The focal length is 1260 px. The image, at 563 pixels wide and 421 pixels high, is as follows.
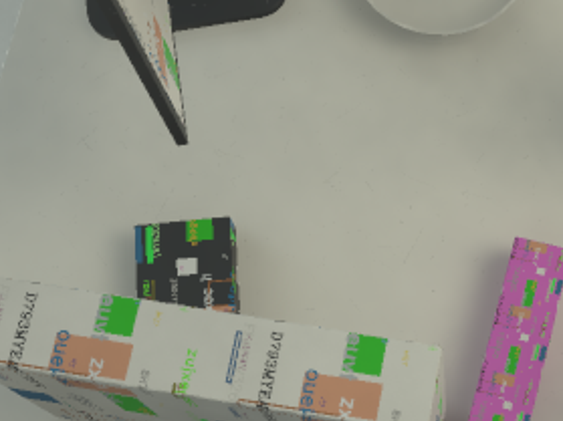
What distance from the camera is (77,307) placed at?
825 mm

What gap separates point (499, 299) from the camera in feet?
3.13

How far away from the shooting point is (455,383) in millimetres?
971

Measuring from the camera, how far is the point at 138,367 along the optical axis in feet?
2.64

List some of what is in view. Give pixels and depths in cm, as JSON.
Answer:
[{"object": "box", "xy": [511, 367], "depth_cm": 93.3}]
